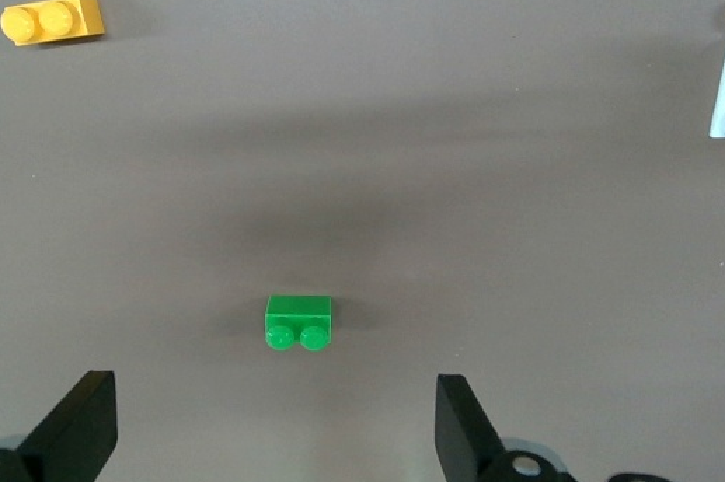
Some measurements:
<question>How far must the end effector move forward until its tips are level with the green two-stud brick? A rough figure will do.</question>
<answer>340 mm in the pointing direction.</answer>
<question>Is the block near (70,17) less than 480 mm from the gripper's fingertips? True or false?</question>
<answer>true</answer>
